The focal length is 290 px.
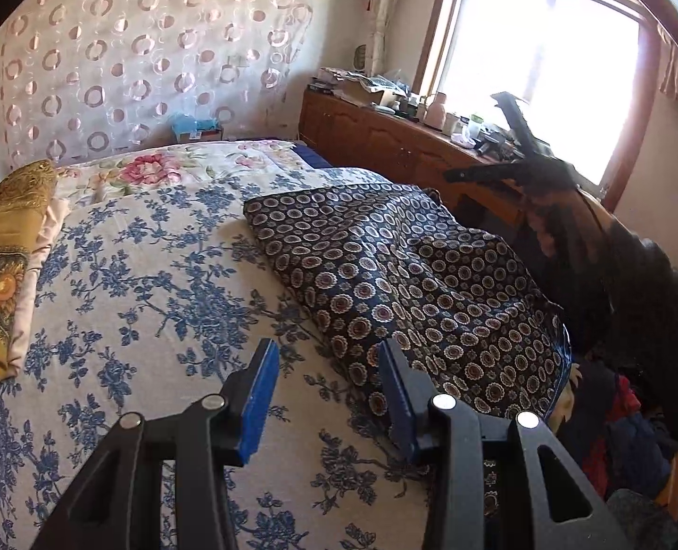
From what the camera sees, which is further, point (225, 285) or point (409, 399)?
point (225, 285)

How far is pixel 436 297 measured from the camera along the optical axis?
276 millimetres

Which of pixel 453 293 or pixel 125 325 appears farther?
pixel 453 293

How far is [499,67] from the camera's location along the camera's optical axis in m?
1.234

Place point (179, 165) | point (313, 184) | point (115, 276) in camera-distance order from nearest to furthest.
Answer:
point (115, 276), point (313, 184), point (179, 165)

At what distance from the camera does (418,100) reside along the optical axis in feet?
5.295

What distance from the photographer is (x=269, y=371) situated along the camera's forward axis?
10.0 centimetres

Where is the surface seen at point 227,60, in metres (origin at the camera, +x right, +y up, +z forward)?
(-0.737, 1.447, 1.454)

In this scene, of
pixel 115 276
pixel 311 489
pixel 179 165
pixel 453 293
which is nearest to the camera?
pixel 311 489

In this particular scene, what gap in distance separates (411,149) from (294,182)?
123.0 cm

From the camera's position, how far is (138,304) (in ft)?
0.652

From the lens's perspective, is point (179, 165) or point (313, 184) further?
point (179, 165)

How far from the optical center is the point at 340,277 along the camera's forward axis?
0.234 metres

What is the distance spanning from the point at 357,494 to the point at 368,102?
1.887 meters

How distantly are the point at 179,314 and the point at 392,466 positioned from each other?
191 millimetres

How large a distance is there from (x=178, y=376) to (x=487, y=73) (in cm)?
204.4

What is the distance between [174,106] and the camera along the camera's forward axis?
1.462 m

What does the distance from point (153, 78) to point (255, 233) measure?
1.873 meters

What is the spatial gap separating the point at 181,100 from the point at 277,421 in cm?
206.9

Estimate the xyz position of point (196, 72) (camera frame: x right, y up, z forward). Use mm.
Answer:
(-931, 1338, 1394)

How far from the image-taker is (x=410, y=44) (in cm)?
151.4

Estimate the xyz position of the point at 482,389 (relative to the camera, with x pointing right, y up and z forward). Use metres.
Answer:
(0.113, -0.090, 0.195)

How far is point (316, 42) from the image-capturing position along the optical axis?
1689 millimetres
